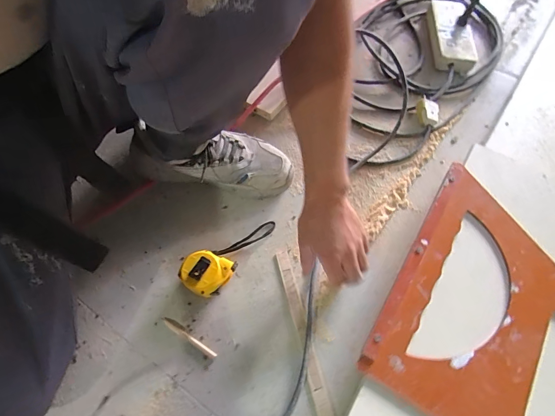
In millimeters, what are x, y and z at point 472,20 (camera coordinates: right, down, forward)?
(444, -427, 785)

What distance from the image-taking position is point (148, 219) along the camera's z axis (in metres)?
0.56

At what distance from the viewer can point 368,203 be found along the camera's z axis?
560mm

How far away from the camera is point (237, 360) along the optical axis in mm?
450

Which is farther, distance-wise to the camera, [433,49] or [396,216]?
[433,49]

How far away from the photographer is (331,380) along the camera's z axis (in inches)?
17.21

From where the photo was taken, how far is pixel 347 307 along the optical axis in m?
0.48

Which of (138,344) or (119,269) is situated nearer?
(138,344)

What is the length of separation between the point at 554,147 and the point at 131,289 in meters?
0.74

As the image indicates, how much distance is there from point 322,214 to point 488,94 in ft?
1.68

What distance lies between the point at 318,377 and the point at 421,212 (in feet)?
0.99

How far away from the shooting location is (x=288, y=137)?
0.63 metres

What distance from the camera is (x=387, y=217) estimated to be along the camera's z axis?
547 millimetres

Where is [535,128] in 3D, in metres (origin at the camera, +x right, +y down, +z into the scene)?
(0.471, -0.144, 0.627)

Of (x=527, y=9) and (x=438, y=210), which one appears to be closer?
(x=438, y=210)

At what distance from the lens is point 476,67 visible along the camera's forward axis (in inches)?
27.93

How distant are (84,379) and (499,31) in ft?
3.26

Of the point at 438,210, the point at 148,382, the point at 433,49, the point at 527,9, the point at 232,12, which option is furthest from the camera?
the point at 527,9

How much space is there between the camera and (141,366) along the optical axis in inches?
17.61

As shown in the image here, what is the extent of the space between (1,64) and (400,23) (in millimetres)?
759

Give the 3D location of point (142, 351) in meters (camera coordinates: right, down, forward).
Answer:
(-0.185, 0.197, 0.457)

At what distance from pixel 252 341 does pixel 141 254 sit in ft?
0.71

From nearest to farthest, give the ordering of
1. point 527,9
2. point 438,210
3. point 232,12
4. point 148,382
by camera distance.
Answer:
point 232,12, point 148,382, point 438,210, point 527,9
